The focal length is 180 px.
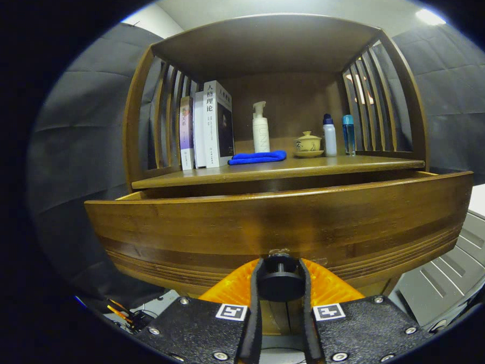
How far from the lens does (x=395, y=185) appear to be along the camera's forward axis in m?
0.11

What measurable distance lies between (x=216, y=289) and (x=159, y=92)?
18.28 inches

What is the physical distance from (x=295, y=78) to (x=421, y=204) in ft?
1.95

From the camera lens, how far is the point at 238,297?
0.273 ft

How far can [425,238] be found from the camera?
107mm

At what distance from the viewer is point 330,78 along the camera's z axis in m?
0.47

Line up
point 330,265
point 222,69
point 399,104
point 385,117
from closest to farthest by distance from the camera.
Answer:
point 330,265 < point 399,104 < point 385,117 < point 222,69

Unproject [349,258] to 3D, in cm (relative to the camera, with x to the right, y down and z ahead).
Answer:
(9.7, 8.4, 13.0)

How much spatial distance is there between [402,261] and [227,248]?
7.62 inches

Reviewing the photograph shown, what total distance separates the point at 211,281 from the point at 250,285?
86mm

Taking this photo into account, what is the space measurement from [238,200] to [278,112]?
50.1cm

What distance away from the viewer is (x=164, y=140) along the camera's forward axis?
40.3 centimetres

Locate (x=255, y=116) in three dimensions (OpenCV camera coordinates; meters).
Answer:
(0.030, -0.213, 0.468)

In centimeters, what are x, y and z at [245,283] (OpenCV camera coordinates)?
(-0.2, 7.8, 10.2)

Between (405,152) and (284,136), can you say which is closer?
(405,152)

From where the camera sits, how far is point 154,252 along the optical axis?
6.75 inches

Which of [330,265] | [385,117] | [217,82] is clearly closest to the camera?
[330,265]

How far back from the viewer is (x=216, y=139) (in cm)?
42.0

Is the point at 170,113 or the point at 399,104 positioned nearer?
the point at 399,104

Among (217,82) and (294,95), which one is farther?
(294,95)

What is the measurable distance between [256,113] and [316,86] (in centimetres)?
26.1

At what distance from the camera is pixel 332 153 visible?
41.9 cm

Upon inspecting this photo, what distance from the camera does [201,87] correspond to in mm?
565
